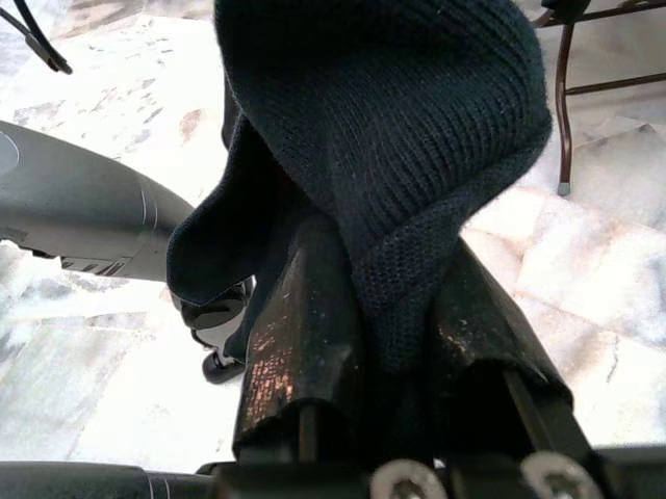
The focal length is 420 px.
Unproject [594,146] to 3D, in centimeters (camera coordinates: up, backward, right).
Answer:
(22.6, -96.1, 59.3)

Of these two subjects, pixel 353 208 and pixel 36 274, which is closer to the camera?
pixel 353 208

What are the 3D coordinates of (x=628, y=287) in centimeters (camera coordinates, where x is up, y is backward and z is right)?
(-8.3, -79.6, 55.5)

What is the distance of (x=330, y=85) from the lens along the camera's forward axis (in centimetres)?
7.1

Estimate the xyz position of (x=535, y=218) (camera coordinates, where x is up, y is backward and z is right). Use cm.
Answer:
(5.4, -89.2, 42.3)

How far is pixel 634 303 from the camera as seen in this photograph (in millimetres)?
781

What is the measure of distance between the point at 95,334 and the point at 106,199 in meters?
0.786

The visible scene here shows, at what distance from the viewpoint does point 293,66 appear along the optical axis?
7.3cm

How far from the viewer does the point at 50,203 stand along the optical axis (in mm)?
254

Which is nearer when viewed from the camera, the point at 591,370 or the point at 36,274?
the point at 591,370

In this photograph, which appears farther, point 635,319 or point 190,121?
point 190,121

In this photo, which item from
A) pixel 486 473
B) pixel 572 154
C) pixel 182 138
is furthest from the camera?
pixel 182 138

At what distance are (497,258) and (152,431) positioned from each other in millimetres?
764

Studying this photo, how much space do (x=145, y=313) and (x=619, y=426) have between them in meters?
0.934

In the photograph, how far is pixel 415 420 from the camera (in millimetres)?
60

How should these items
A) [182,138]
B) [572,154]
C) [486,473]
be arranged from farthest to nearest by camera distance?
[182,138] > [572,154] > [486,473]

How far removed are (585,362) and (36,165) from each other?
832 millimetres

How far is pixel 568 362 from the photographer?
744 mm

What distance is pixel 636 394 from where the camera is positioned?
27.73 inches

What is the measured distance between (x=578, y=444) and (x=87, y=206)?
0.961 ft

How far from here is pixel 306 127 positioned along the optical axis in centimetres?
7.5

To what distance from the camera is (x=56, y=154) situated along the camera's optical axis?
0.870 ft

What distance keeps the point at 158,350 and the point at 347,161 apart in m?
0.926
